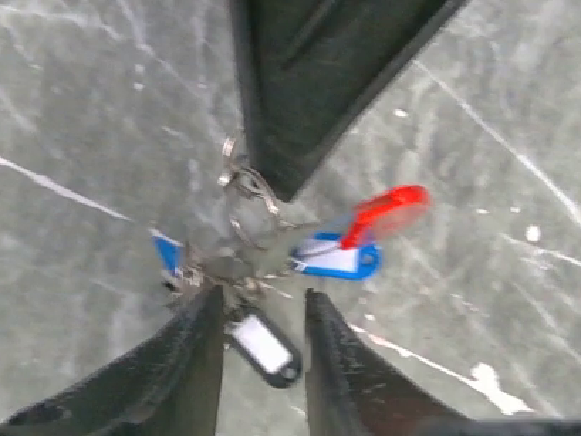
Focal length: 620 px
closer to camera: the spot at (279, 101) or the spot at (85, 260)? Tell me briefly.
Answer: It's the spot at (279, 101).
Distance of the spot at (566, 325) from the lens? Tell me briefly.
Answer: Roughly 31.2 cm.
If you stretched a string from the spot at (108, 97) straight to the spot at (279, 101), how long would it be? Tell me briefly.
Answer: approx 21.3 cm
What's the camera's distance to the spot at (578, 107)? Tell me briefly.
Answer: Depth: 33.5 cm.
depth of the spot at (259, 428)
Tell me briefly.
Answer: It's 30.3 cm away.
Need depth of the spot at (108, 97) from the camera. Tell me briefly.
Answer: Estimated at 34.0 cm.
From this vantage point, how far off is the spot at (499, 344)? Tell me briefly.
Answer: About 31.0 cm from the camera.
Give an estimate of the distance between the spot at (259, 428) and the spot at (85, 260). Tell me briefly.
Answer: Just about 12.5 cm.
